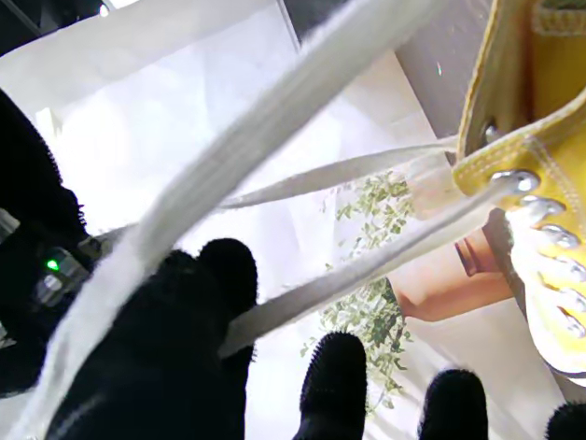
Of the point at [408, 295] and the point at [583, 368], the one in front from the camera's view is the point at [583, 368].
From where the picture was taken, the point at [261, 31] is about 73.7 centimetres away.
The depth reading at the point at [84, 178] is 73.3 centimetres.
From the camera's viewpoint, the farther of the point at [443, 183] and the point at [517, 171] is the point at [443, 183].
